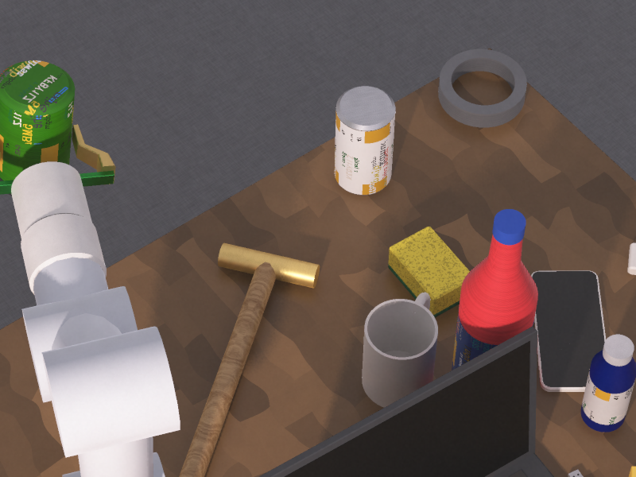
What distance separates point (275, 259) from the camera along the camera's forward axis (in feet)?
6.838

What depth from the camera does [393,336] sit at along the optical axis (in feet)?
6.620

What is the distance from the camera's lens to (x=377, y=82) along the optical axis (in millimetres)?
3175

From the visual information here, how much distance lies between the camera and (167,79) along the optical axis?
3176 mm

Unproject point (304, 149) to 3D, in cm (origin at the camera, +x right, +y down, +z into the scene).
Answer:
(-2.3, -14.6, 308.6)

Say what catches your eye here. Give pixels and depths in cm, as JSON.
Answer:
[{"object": "mug", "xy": [398, 339], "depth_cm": 202.2}, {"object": "phone", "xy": [568, 327], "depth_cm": 205.5}]

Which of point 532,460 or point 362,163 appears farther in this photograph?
point 362,163

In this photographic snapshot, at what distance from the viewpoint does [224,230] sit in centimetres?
214.1

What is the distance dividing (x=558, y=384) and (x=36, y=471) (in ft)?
1.823

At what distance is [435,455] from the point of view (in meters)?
1.851

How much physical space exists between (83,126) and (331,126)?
40.7 cm

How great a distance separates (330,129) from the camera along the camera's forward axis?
3.111 m

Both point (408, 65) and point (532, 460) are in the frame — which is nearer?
point (532, 460)

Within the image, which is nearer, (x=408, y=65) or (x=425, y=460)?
(x=425, y=460)

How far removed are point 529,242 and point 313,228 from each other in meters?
0.245

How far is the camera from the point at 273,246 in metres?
2.128

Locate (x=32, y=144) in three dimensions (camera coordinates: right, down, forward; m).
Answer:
(-0.259, -0.086, 1.719)

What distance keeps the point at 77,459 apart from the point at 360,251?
1.319 ft
